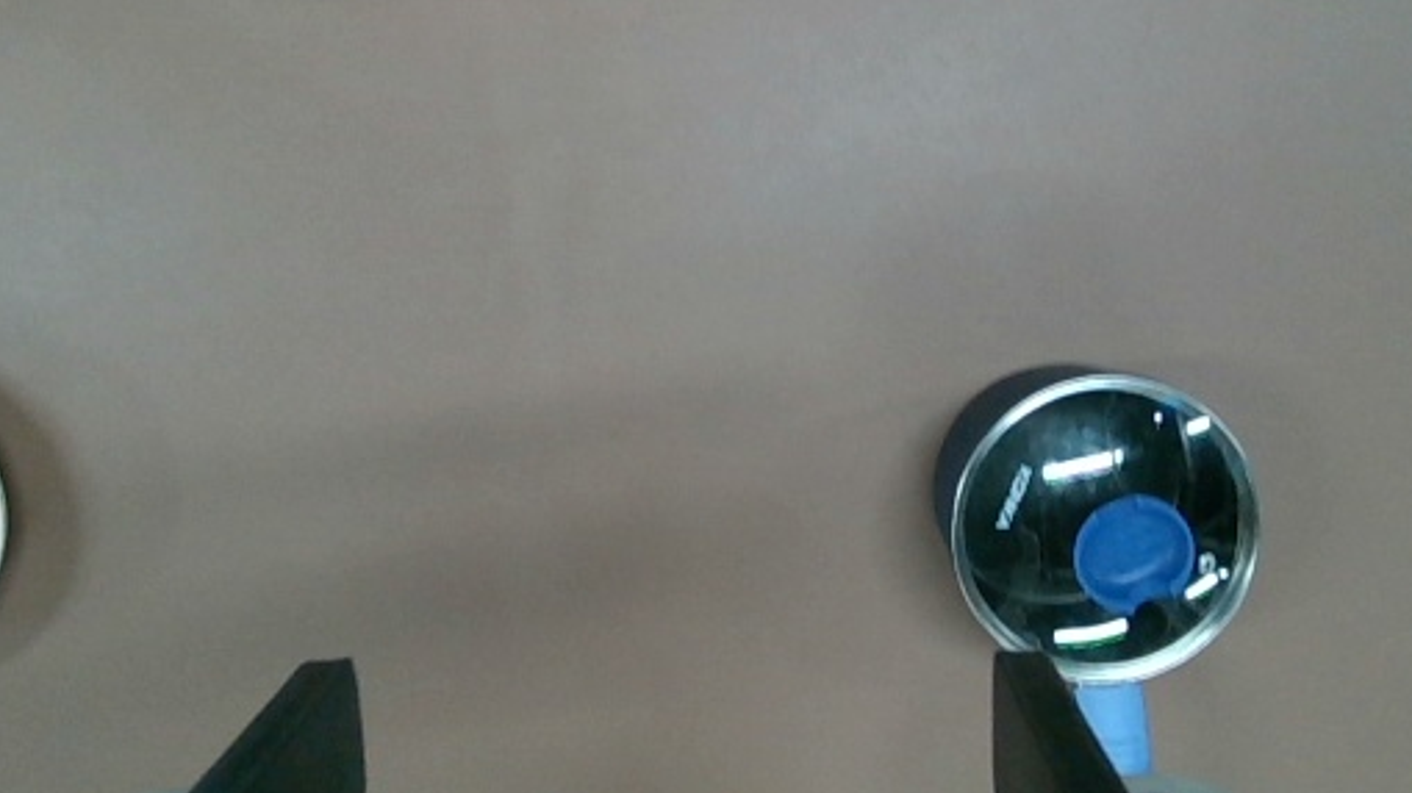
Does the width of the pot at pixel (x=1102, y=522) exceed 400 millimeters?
No
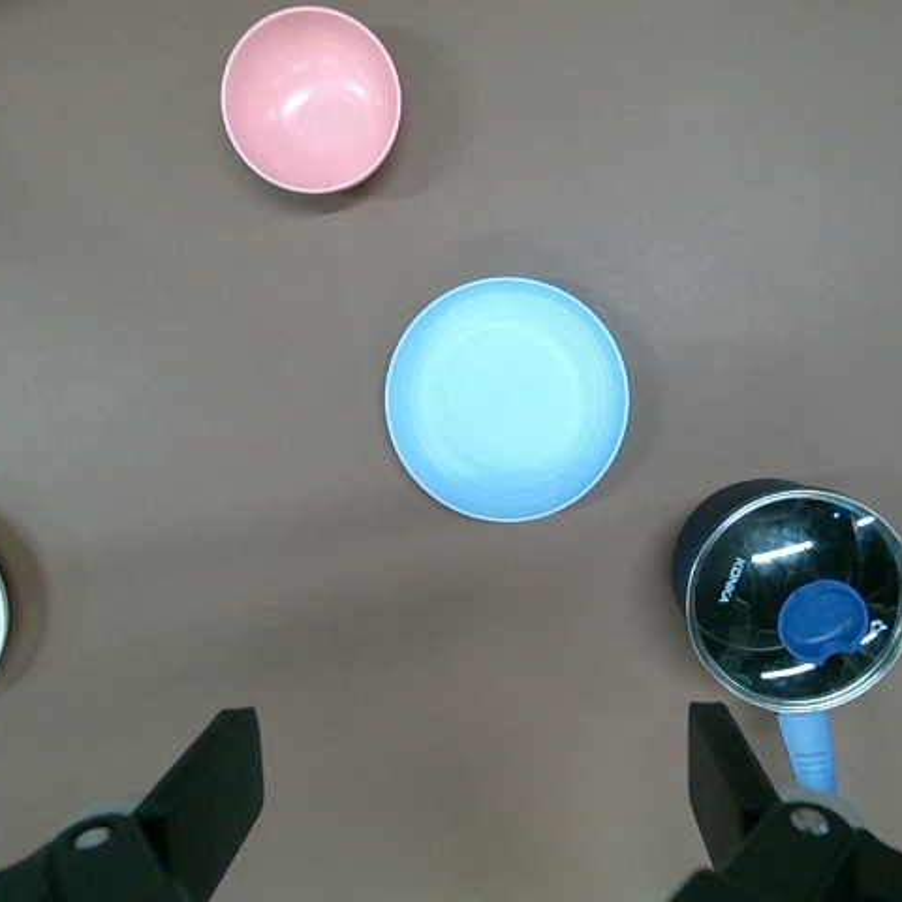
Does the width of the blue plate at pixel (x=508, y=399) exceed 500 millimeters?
No
